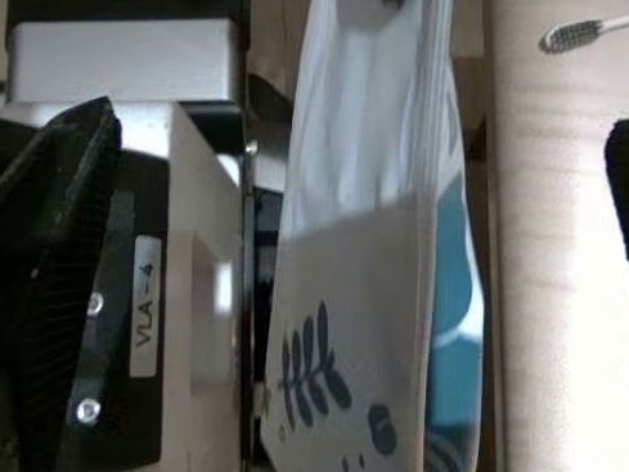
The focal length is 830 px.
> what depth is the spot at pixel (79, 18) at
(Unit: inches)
21.1
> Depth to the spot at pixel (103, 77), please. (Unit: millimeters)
525
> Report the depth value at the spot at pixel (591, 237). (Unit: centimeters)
38.9
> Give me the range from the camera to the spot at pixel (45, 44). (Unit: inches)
20.9
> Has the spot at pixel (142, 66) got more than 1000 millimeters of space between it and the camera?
No
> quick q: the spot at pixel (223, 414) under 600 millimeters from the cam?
Yes
